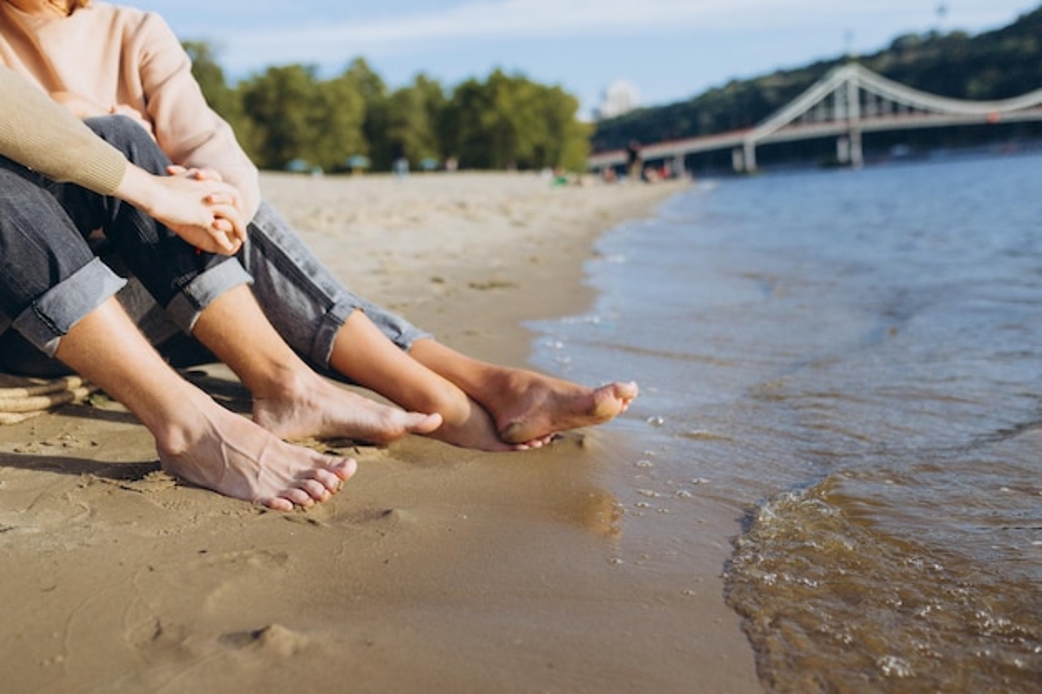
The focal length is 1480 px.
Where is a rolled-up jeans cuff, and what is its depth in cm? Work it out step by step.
Pixel: (67, 305)
Opposite edges: (25, 338), (110, 270)
Apparent size = sqrt((110 - 25)**2 + (338 - 270)**2) = 109 px
Actual size ~ 14.0 cm
Depth = focal length * actual size / apparent size = 1480 * 14.0 / 109 = 190.1 cm
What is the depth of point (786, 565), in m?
1.765
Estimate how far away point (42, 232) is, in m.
1.889
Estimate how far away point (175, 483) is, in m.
1.935
